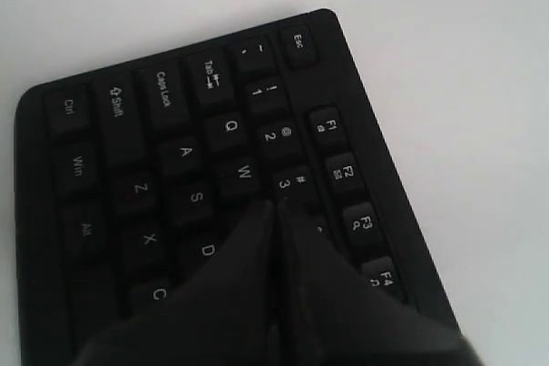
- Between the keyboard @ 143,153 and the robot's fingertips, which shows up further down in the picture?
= the robot's fingertips
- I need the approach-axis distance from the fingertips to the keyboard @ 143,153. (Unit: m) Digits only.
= 0.055
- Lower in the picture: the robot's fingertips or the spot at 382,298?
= the spot at 382,298
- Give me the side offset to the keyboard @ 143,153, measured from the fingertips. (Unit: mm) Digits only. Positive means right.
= -48
